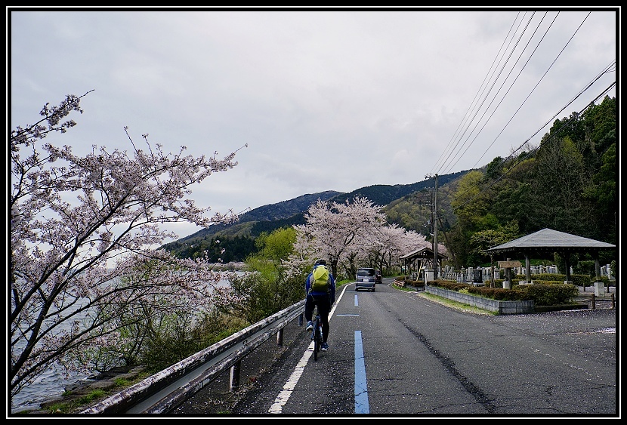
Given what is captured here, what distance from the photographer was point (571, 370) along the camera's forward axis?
5961mm

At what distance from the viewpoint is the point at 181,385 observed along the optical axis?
3.71 m

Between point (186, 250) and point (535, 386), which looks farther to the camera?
point (186, 250)

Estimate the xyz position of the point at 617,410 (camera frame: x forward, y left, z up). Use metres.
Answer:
(3.55, -2.64, -1.72)

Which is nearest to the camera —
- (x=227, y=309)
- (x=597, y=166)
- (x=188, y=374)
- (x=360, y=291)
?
(x=188, y=374)

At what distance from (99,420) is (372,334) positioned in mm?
7713

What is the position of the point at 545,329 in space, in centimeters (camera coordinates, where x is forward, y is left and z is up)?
(1046, -592, -299)

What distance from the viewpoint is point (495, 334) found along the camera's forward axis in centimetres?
973

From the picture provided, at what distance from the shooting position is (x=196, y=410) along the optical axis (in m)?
4.45

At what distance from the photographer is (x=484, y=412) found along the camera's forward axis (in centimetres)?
410

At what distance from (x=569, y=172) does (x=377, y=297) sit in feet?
118

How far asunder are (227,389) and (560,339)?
7.40m

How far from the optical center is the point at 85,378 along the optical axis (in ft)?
38.4

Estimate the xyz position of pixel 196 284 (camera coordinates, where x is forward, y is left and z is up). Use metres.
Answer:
(7.45, 2.12, -1.32)

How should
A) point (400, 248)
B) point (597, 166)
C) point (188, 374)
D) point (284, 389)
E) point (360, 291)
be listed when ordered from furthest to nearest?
point (400, 248) → point (597, 166) → point (360, 291) → point (284, 389) → point (188, 374)

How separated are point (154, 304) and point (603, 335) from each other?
962 cm

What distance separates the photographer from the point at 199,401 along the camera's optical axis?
4.77 m

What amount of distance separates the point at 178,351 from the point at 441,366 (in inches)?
227

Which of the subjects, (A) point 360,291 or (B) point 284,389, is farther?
(A) point 360,291

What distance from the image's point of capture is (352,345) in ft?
27.2

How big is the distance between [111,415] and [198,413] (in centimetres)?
173

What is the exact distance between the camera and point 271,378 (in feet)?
18.7

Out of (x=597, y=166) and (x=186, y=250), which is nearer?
(x=186, y=250)
